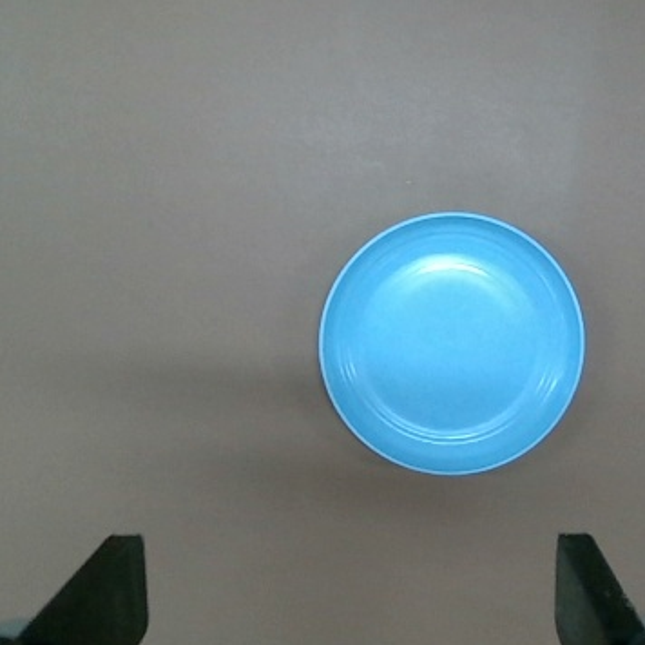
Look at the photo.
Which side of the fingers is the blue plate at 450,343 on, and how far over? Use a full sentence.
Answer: Measured sideways from the fingers, the position of the blue plate at 450,343 is 0.050 meters to the right.
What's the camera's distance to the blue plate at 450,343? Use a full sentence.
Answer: The z-distance from the camera to the blue plate at 450,343 is 0.542 meters.
